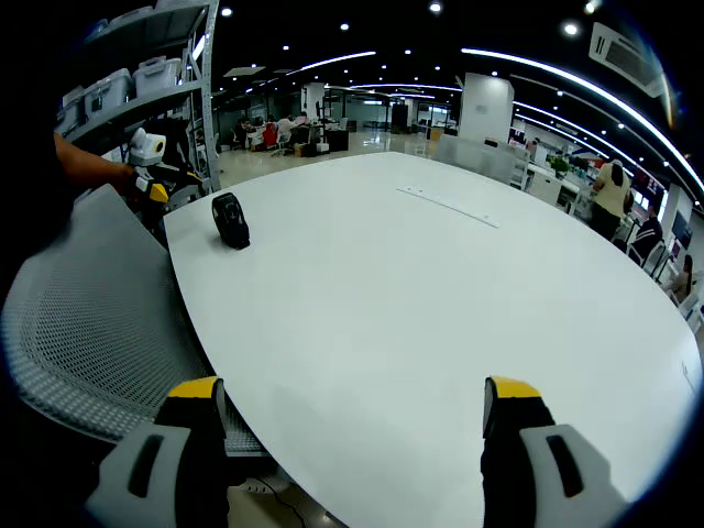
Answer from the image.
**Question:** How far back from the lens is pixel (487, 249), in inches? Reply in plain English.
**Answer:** The distance between the lens and pixel (487, 249) is 15.5 in.

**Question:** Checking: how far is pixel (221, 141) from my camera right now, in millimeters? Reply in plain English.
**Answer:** Pixel (221, 141) lies at roughly 4857 mm from the camera.

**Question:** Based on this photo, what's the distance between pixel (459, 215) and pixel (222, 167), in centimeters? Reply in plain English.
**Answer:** From pixel (459, 215) to pixel (222, 167) it is 471.8 cm.

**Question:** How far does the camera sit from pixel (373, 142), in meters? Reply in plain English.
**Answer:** In this image, the depth of pixel (373, 142) is roughly 4.741 m.

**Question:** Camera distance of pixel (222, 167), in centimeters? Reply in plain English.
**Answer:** Pixel (222, 167) is at a depth of 372.3 cm.

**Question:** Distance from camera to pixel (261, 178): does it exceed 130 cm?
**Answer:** No

